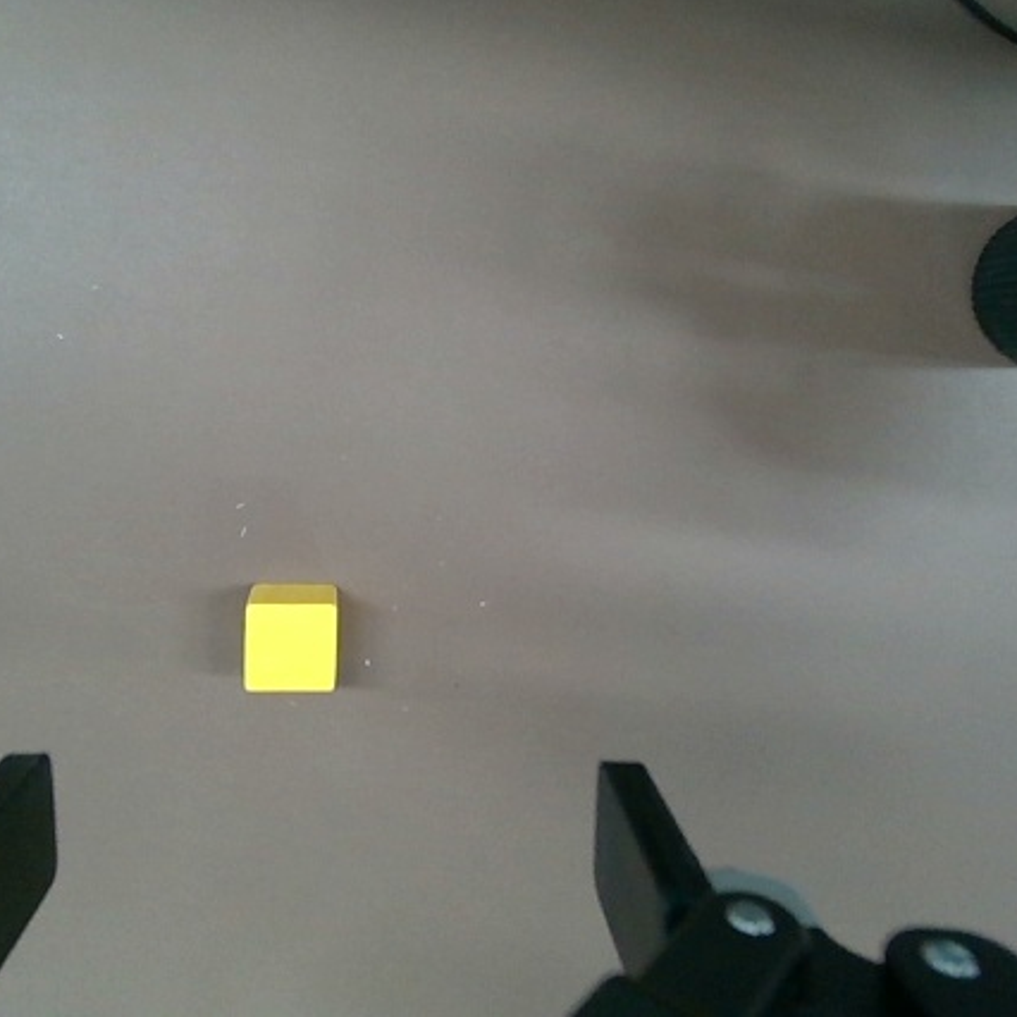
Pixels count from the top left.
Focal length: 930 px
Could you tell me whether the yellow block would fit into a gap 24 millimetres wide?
nope
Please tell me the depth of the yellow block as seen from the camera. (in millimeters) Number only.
498
